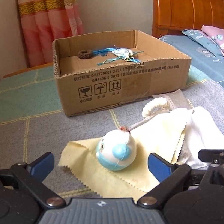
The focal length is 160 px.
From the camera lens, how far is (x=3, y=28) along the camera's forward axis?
420 millimetres

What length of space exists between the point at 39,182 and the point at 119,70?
19.5 cm

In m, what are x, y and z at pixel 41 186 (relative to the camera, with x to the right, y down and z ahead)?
(-0.035, 0.037, 0.069)

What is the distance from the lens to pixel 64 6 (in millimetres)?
644

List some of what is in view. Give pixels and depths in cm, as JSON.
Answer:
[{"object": "yellow cloth", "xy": [120, 178], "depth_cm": 17.8}]

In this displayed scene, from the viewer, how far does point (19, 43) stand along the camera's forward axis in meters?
0.619

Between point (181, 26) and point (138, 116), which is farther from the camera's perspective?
point (181, 26)

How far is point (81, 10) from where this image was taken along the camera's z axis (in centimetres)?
98.0

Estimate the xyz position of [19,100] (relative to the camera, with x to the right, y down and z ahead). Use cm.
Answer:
(-19.4, -2.6, 29.8)

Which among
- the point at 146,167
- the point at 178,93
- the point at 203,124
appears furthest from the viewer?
the point at 178,93

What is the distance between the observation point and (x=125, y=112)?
26.8 cm

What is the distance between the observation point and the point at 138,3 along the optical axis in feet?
3.465

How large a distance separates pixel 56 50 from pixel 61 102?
0.522 feet

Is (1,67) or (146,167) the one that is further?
(1,67)

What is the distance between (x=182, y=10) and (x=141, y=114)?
1212 mm

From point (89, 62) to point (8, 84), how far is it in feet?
0.724

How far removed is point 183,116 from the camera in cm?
19.0

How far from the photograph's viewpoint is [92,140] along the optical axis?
203 millimetres
